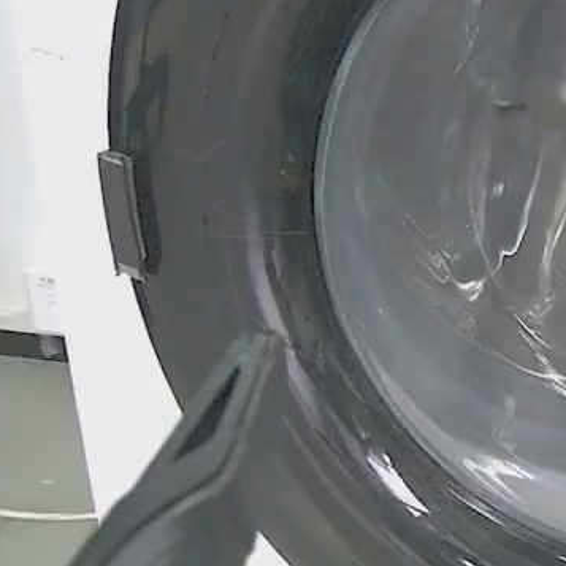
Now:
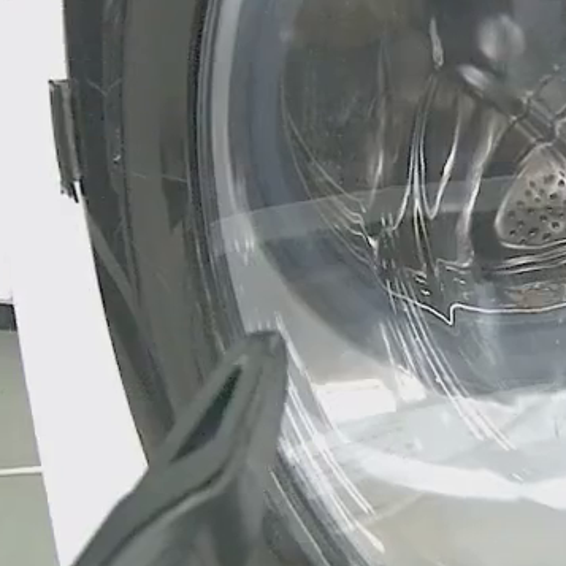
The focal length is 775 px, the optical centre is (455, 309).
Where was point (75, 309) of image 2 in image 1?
[131, 381]
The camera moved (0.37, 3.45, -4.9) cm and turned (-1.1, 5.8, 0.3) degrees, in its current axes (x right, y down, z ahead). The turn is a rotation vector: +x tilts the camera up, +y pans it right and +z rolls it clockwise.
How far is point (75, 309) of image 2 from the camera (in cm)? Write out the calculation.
Match in image 1: (131, 381)
Lens distortion: small
Corrected for the turn = (131, 381) rotated by (1.1, -5.8, -0.3) degrees = (35, 371)
Parallax in y = 371 − 309 = 62 px
Pixels from centre = 371 − 309 = 62 px
Depth = (focal length × move down − pixels from centre × move ahead) ÷ parallax = (775 × 3.45 − 62 × (-4.9)) ÷ 62 = (2673.75 − (-303.8)) ÷ 62 = 2977.55 ÷ 62 = 48.0 cm
